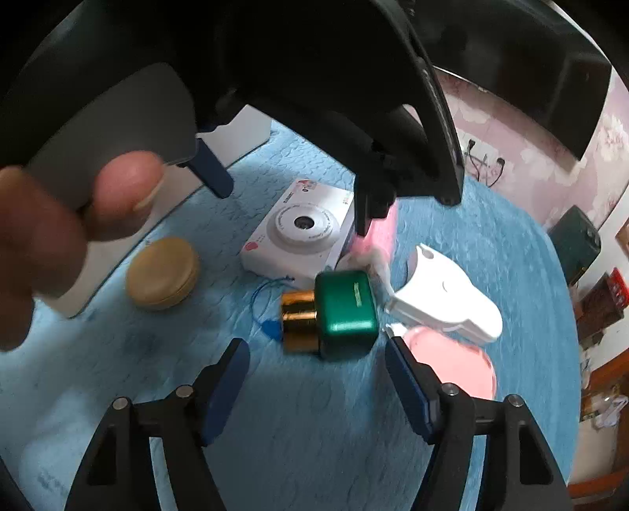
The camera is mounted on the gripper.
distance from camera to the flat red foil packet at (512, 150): Not found.
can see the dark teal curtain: No.
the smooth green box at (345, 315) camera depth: 0.104m.
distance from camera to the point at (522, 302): 0.166m.
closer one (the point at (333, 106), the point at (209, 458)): The point at (333, 106).
